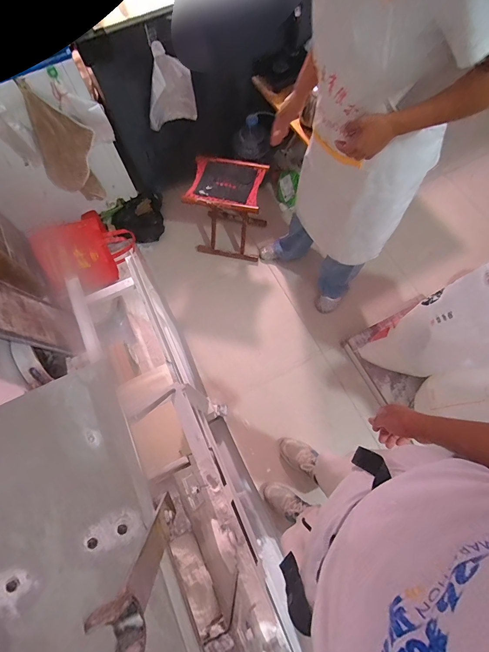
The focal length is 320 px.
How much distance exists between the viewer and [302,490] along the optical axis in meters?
1.420

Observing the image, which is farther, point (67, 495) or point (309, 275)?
point (309, 275)

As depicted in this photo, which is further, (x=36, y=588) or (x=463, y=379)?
(x=463, y=379)

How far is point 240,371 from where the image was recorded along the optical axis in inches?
63.96

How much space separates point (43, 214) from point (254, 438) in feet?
5.127

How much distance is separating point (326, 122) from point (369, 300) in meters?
1.155

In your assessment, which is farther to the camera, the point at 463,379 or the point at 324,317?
the point at 324,317

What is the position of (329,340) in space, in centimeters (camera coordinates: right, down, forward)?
(46.3, 7.7, 175.9)

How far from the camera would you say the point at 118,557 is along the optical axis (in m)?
0.416

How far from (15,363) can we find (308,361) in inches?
51.16

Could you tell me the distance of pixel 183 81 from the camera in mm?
1407

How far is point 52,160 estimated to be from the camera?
1429 mm

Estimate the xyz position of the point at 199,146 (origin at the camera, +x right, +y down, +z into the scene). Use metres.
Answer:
(-0.261, -1.034, 1.858)

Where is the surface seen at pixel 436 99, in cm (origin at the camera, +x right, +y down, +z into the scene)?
(40.8, -48.2, 68.7)

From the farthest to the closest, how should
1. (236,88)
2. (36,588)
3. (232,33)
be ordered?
(236,88) > (232,33) > (36,588)

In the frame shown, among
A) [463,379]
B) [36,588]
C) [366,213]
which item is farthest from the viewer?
[463,379]

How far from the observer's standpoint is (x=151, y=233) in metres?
1.887

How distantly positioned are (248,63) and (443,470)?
1826 millimetres

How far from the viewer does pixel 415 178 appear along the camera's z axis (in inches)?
36.45

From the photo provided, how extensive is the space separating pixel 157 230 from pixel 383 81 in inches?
58.22

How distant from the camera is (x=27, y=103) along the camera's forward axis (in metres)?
1.236

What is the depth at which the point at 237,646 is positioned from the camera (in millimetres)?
510

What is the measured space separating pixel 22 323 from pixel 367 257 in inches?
55.47
